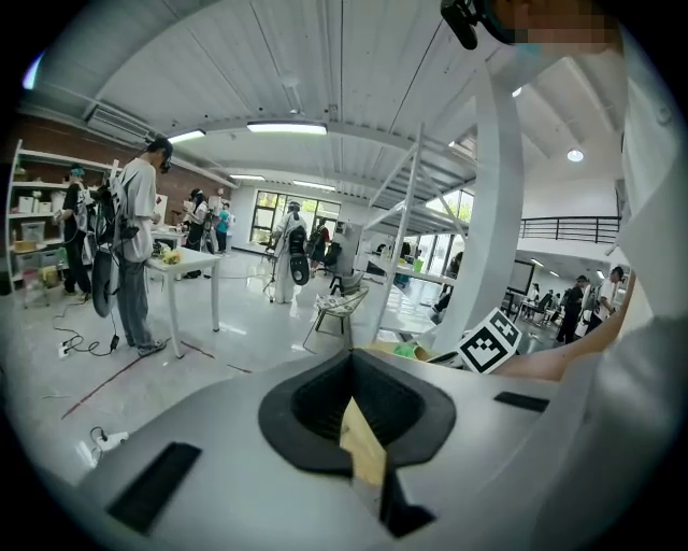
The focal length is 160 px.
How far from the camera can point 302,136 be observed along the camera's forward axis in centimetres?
247.3

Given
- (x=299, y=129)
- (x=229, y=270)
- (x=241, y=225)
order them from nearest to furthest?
(x=299, y=129) < (x=229, y=270) < (x=241, y=225)

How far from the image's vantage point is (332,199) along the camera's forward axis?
4813 millimetres

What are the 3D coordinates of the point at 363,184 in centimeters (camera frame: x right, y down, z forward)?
(46.8, -234.4, 399.4)

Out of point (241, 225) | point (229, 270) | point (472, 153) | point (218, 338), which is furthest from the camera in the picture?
point (241, 225)

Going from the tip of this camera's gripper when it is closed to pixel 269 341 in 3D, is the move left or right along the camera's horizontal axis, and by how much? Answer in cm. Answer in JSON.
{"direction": "left", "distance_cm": 81.9}

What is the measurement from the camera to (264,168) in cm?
377.4

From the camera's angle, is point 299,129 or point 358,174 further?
point 358,174

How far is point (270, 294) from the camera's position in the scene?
8.947ft

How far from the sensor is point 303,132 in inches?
92.95

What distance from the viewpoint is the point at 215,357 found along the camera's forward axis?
1.076 meters

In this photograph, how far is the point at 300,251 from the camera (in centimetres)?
237.2

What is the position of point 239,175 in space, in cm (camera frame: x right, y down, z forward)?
(-327.6, -295.6, 399.5)

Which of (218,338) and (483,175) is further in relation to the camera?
(218,338)

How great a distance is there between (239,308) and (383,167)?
12.697 feet

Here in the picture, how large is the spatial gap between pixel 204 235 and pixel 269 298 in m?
1.771

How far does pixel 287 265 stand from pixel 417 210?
6.423 feet

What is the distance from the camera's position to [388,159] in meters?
2.864

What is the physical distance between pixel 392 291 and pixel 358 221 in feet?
11.158

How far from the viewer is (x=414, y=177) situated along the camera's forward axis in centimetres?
88.4

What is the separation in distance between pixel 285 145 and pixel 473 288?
403.9cm

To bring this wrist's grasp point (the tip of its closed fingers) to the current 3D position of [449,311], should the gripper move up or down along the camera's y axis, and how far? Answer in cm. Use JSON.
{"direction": "down", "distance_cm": 20.8}

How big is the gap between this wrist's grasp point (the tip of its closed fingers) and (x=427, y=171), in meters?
1.575

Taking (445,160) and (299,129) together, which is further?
(299,129)

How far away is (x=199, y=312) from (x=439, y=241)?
704.5cm

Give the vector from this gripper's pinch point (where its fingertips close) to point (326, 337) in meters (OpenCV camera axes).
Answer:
(-0.250, 0.732, 1.759)

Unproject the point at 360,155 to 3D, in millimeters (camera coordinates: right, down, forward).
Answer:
(298, -2431, 2933)
